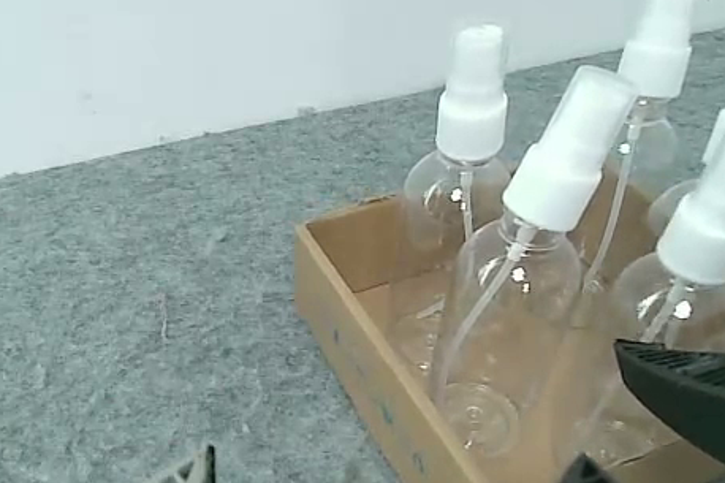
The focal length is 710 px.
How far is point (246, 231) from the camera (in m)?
0.409
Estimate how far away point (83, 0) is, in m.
0.420
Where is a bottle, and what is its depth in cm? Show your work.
Position in the image: (518, 276)
Opposite edges: (474, 237), (580, 275)
Size in the image = √((580 - 474)² + (275 - 237)²) = 113 px
Actual size ≈ 3.7 cm
Distance = focal length × actual size / size in the image = 710 × 3.7 / 113 = 23.2 cm
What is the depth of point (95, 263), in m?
0.396
